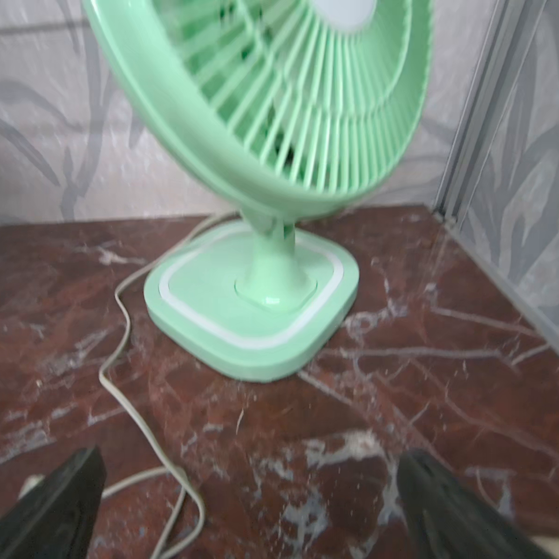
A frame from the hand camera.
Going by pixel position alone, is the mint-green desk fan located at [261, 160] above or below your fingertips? above
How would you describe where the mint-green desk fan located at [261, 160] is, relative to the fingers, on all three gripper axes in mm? 5 millimetres to the right; 71 millimetres up; 84 millimetres forward
